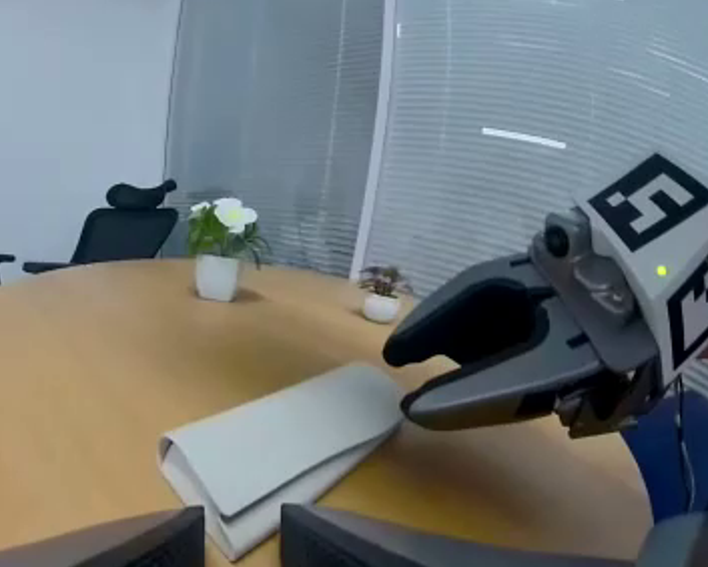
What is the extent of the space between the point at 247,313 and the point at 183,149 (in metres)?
1.320

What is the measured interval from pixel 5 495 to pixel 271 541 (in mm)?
130

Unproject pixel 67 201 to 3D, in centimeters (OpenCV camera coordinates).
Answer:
(-129.9, -49.8, 104.5)

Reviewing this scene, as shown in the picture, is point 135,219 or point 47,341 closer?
point 47,341

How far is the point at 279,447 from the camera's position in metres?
0.122

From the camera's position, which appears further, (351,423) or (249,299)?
(249,299)

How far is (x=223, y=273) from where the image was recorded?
0.413 m

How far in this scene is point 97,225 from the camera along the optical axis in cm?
104.4

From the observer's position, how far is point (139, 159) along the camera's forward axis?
4.301ft

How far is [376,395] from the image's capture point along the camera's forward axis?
0.198m

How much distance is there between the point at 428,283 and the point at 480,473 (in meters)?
0.753

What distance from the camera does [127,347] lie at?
0.216 m

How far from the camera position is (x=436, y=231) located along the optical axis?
0.906m

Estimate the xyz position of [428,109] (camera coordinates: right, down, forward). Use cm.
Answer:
(23.1, -49.8, 89.0)

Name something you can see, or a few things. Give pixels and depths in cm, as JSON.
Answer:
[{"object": "case", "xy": [281, 455], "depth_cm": 11.8}]

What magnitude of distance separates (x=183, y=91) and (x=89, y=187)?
671 millimetres

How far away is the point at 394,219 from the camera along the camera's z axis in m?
0.951

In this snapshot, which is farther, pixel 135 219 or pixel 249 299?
pixel 135 219
